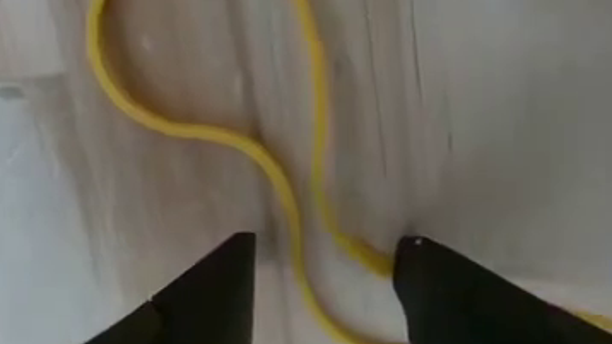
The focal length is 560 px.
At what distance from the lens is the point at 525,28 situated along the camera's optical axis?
0.280ft

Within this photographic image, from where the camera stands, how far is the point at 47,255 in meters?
0.106

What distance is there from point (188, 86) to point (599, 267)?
78 millimetres

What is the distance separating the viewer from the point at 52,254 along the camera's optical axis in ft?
0.346

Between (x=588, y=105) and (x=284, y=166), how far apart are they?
0.050 meters

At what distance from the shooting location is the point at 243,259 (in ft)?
0.297

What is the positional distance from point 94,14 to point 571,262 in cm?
9.1

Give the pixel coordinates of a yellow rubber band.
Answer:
(240, 141)

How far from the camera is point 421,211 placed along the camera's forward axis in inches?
3.84

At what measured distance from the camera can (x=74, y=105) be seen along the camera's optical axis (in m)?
0.094

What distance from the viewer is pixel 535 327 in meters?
0.068

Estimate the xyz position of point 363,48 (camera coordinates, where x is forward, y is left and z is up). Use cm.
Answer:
(8.8, -0.9, 2.0)

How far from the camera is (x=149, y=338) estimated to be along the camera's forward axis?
6.2 centimetres

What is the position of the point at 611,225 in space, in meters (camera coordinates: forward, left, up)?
(0.096, -0.052, -0.009)

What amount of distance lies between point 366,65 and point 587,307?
0.196 feet
